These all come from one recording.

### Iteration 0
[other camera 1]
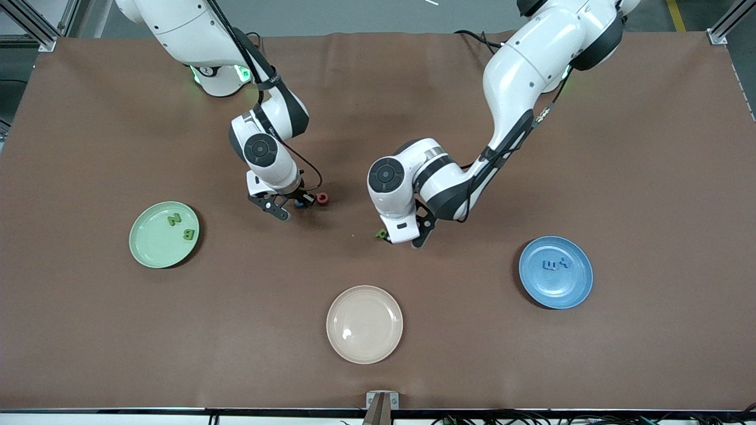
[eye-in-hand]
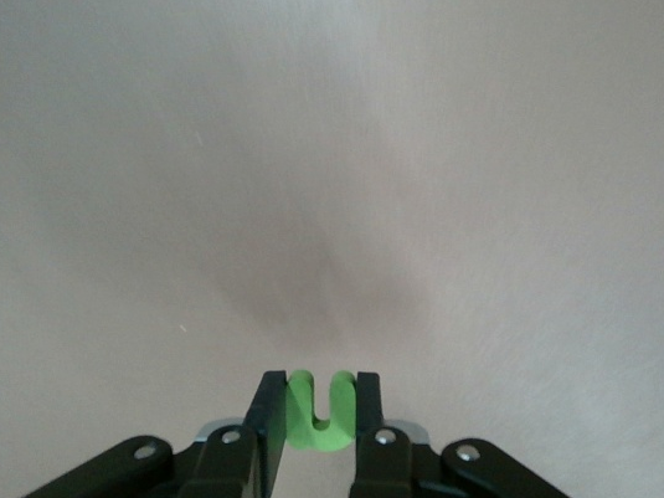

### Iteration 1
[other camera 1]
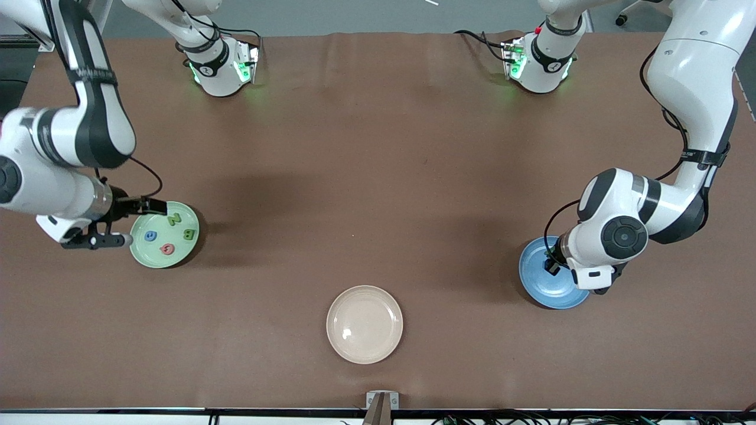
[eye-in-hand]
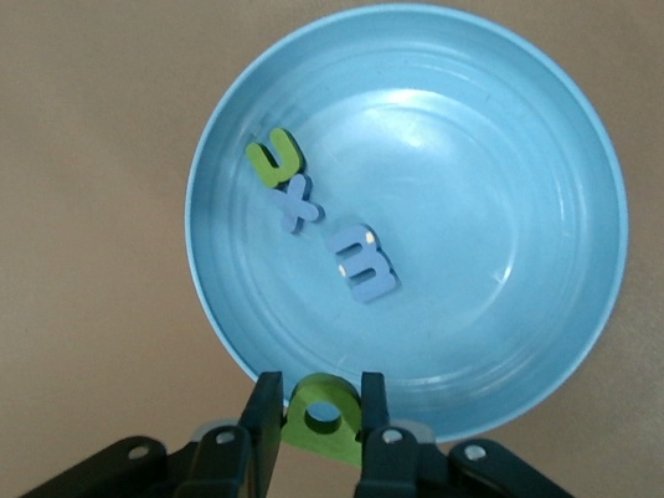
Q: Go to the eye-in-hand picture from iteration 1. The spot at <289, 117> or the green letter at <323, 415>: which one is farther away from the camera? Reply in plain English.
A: Between the spot at <289, 117> and the green letter at <323, 415>, the greater distance from the camera belongs to the spot at <289, 117>.
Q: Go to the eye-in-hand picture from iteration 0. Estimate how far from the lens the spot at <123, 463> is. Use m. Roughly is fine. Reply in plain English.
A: The camera is separated from the spot at <123, 463> by 0.11 m.
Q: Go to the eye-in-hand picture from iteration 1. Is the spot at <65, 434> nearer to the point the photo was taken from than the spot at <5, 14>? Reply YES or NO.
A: NO
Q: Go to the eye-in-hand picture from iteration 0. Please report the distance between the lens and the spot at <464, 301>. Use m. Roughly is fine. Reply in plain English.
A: The distance between the lens and the spot at <464, 301> is 0.20 m.
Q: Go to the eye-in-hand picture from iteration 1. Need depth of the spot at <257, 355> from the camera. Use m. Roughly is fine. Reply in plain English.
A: Seen from the camera, the spot at <257, 355> lies at a depth of 0.25 m.
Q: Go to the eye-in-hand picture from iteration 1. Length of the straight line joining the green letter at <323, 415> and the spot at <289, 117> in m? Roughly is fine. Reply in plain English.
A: A straight line from the green letter at <323, 415> to the spot at <289, 117> would be 0.14 m long.
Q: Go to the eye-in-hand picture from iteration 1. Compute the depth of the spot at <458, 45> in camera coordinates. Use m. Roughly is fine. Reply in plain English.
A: Measured from the camera, the spot at <458, 45> is 0.20 m away.
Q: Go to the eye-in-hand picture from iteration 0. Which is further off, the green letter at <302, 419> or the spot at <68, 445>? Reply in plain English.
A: Between the green letter at <302, 419> and the spot at <68, 445>, the one lying at greater depth is the spot at <68, 445>.
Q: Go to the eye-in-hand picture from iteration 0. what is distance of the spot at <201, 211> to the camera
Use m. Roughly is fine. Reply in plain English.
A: The spot at <201, 211> lies at roughly 0.21 m from the camera.
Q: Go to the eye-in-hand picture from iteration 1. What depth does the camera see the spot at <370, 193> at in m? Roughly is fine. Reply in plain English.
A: From the look of it, the spot at <370, 193> is 0.24 m from the camera.
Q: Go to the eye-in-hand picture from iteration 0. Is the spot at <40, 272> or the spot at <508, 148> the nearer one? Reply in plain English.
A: Comparing the spot at <40, 272> with the spot at <508, 148>, the nearer to the camera is the spot at <508, 148>.
